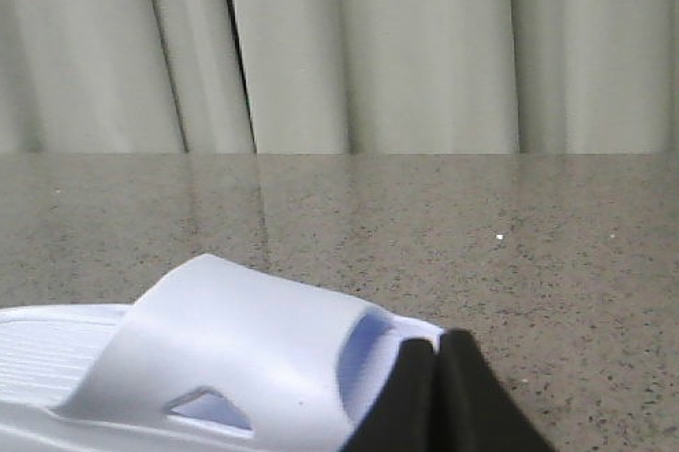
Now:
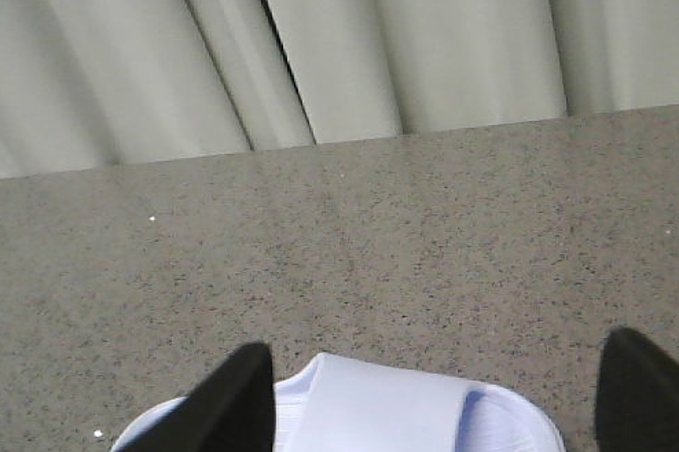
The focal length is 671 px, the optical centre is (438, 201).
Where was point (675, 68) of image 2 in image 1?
[630, 117]
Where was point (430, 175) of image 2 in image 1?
[371, 181]
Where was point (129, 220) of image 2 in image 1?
[32, 191]
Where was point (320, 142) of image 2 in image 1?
[261, 151]
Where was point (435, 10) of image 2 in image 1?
[400, 30]
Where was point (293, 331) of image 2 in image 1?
hidden
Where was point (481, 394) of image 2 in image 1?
[387, 327]
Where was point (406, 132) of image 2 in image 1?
[352, 152]
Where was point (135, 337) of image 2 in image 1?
out of view
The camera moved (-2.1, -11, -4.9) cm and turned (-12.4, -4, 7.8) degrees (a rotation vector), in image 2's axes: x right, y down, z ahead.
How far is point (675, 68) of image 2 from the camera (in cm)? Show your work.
Same point in image 1: (630, 117)
Lens distortion: small
With the camera's turn undone = (630, 117) rotated by (12.4, 4, -7.8) degrees = (670, -72)
Parallax in y = -72 − 68 = -140 px
Pixels from centre = -72 − 201 = -273 px
Depth = (focal length × move down − pixels from centre × move ahead) / parallax = (671 × (-11) − (-273) × (-4.9)) / (-140) = (-7381 − 1337.7) / (-140) = -8718.7 / (-140) = 62.3 cm
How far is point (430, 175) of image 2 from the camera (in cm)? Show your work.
Same point in image 1: (371, 181)
Lens distortion: small
With the camera's turn undone = (371, 181) rotated by (12.4, 4, -7.8) degrees = (405, 40)
Parallax in y = 40 − 175 = -135 px
Pixels from centre = 40 − 201 = -161 px
Depth = (focal length × move down − pixels from centre × move ahead) / parallax = (671 × (-11) − (-161) × (-4.9)) / (-135) = (-7381 − 788.9) / (-135) = -8169.9 / (-135) = 60.5 cm
